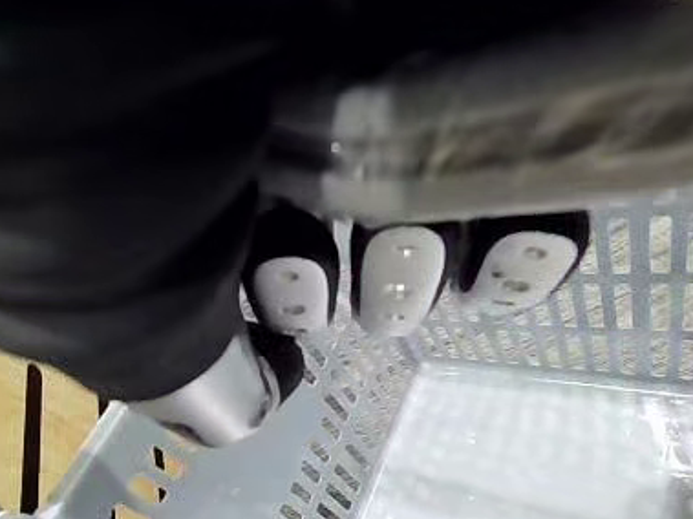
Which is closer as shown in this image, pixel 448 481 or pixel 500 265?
pixel 500 265

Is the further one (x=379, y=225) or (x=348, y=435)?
(x=348, y=435)

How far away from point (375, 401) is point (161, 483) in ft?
0.558

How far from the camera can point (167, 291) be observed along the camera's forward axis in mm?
64

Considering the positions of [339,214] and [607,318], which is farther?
[607,318]

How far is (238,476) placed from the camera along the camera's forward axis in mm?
246

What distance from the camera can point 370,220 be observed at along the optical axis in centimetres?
7.3

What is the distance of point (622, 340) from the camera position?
0.303m

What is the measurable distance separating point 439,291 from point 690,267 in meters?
0.197

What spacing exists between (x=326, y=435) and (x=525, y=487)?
11.6 centimetres

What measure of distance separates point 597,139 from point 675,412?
30.6 cm

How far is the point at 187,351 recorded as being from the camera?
0.074 meters

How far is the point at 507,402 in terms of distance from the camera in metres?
0.347

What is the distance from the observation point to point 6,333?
2.47 inches

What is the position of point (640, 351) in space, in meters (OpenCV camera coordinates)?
(0.153, 0.050, 0.304)

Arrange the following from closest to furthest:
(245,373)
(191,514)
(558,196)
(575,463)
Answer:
1. (558,196)
2. (245,373)
3. (191,514)
4. (575,463)

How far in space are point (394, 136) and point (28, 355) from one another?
0.172ft

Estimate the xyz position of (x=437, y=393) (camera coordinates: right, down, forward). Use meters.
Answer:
(0.061, 0.090, 0.369)

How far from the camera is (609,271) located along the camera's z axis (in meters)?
0.270

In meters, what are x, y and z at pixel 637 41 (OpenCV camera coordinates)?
(0.025, -0.019, 0.055)

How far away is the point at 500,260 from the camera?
0.315ft

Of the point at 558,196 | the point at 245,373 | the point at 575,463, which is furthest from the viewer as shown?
the point at 575,463
